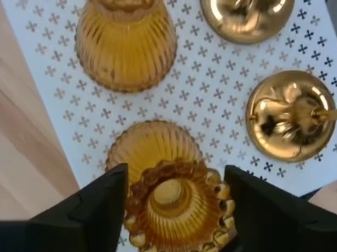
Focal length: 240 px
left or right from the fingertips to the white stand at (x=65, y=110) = left
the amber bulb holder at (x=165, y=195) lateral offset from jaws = left: 5 mm
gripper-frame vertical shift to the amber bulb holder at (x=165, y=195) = down: 10 mm
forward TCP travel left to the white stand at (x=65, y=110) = 59 mm
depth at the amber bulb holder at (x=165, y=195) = 110 mm
